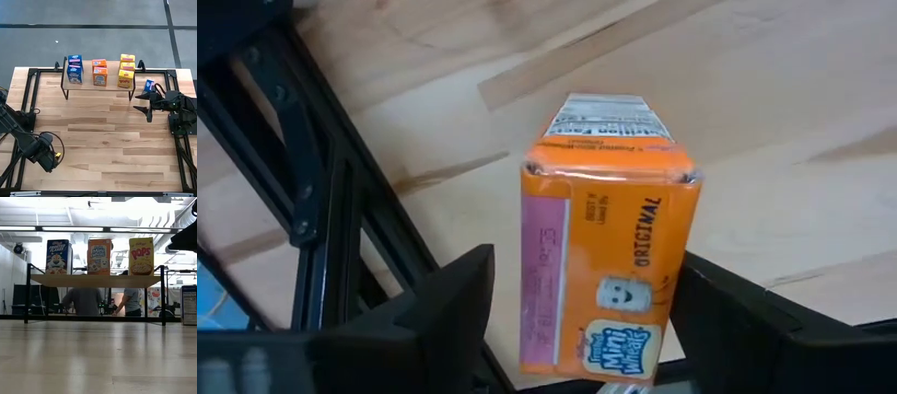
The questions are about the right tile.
**Tell me whether the hand should shift up or down, as the wrist camera sees it, to point at the orange cereal box at pixel (x=607, y=251).**
up

**Quick one: depth of the orange cereal box at pixel (x=607, y=251), in centimetres? Digits only.**
8.9

**how far sideways is the orange cereal box at pixel (x=607, y=251) from the tool tip
Use centimetres. Digits only. Use signs: + is right.**
0.5

